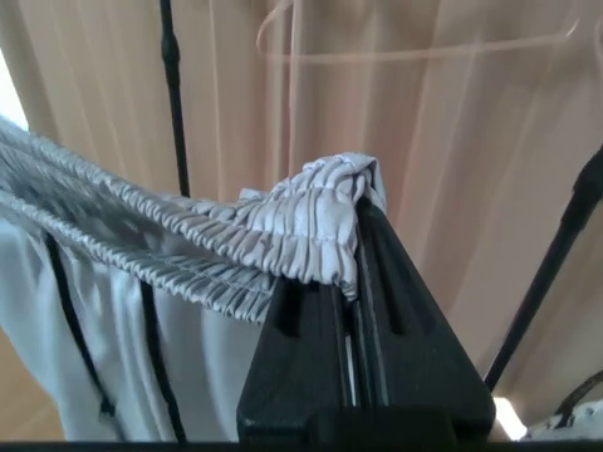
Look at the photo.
Along the camera's viewing axis, the point at x=594, y=83 is 63.0cm out.
Taking the point at x=506, y=152 as the reference, the point at x=72, y=118 is farther away by 73.7cm.
The point at x=521, y=225 and the point at x=302, y=44 sit about 58.3cm from each other.
The camera is separated from the point at x=302, y=44 by 86.1cm.
